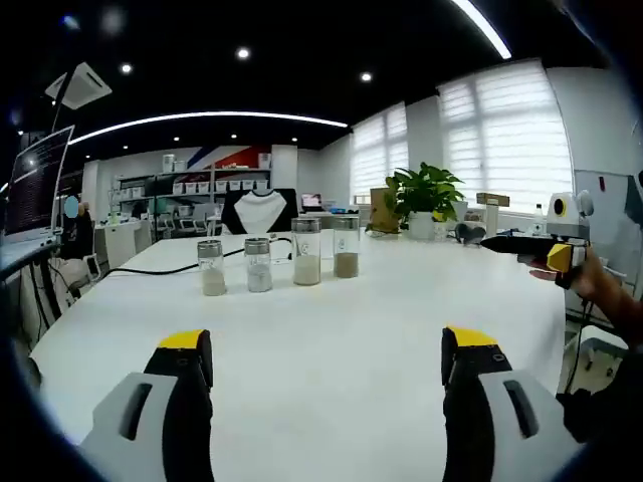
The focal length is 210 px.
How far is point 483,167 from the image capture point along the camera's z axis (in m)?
1.838

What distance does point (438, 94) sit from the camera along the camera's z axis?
2146 millimetres

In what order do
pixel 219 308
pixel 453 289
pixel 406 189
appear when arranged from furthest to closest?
pixel 406 189 > pixel 453 289 > pixel 219 308

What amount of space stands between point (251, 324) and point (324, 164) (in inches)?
220.18

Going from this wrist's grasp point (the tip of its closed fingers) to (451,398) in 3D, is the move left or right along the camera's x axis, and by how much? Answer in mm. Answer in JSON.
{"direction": "right", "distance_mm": 53}

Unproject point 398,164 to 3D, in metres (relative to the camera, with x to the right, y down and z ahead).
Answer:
(1.116, -1.196, 3.106)

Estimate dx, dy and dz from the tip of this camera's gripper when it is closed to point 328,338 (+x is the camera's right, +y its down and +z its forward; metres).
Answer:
(0.002, 0.063, 0.099)

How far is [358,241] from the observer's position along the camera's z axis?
17.05 inches

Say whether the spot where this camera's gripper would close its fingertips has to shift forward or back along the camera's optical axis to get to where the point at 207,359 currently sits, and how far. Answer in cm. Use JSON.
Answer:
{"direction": "back", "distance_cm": 4.4}

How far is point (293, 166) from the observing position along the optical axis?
203.47 inches

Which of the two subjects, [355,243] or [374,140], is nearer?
[355,243]

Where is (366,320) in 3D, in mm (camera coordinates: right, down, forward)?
(50, 108, 263)

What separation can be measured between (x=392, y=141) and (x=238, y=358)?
364.1 cm

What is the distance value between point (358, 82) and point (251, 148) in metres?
3.206

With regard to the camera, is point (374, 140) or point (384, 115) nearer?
point (384, 115)

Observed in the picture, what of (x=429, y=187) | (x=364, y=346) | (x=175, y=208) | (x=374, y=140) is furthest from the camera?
(x=175, y=208)

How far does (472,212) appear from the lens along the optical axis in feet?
4.860

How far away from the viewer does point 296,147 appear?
520.8 centimetres

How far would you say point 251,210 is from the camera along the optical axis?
3.912ft

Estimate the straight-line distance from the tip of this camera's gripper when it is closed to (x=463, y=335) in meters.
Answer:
0.082

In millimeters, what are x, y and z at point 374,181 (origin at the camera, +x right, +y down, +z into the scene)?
(833, -1052, 3693)

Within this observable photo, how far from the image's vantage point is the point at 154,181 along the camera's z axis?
2.537 meters

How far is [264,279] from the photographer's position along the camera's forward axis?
1.134 feet

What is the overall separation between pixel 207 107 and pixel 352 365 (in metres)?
4.466

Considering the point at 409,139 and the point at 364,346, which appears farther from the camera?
the point at 409,139

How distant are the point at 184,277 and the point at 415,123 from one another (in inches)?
129.74

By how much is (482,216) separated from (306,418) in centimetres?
197.8
